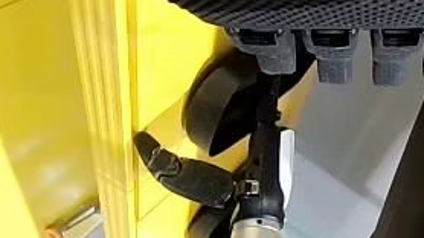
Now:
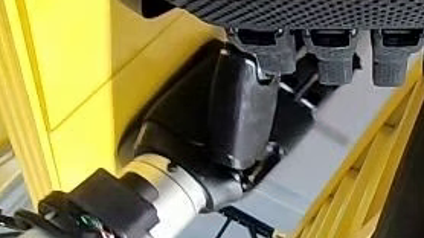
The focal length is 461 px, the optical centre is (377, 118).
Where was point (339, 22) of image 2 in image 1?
on the gripper
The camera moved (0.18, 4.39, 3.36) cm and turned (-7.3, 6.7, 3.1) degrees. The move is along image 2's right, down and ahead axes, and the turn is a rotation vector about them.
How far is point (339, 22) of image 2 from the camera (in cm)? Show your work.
In image 1: it moves with the camera, so can't triangulate
Depth ≈ 9.5 cm
